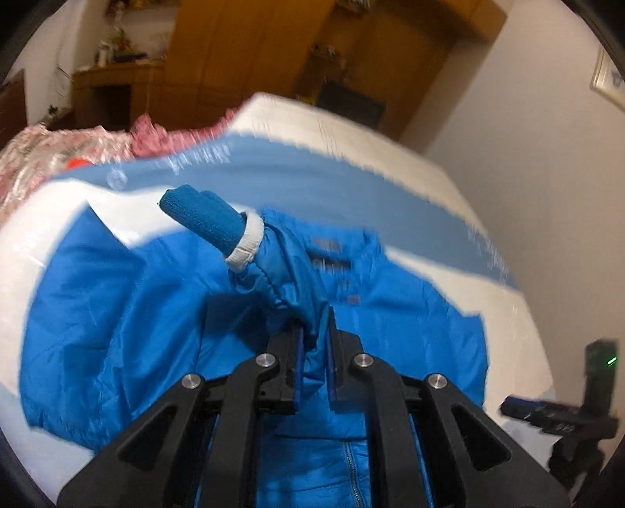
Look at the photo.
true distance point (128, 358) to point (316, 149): 0.588 m
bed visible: Yes
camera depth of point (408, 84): 1.845 m
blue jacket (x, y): (116, 312)
